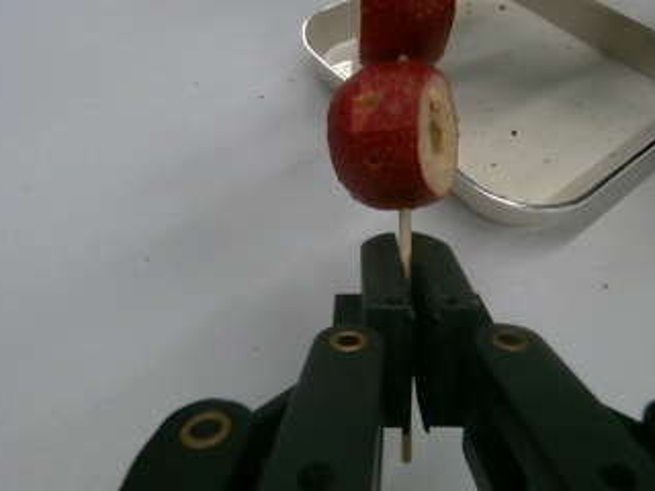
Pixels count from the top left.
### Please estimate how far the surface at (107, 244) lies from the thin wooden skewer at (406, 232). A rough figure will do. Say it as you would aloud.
One hundred seventeen millimetres.

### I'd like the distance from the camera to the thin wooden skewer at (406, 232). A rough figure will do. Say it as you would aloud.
Ninety millimetres.

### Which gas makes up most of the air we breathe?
Nitrogen

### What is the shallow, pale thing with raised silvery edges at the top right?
A metal tray

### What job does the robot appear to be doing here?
It seems to be handling a stick of skewered red fruit near a tray.

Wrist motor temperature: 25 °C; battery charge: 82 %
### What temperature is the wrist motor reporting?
The wrist motor is reporting 25 °C.

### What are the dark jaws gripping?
A thin wooden skewer

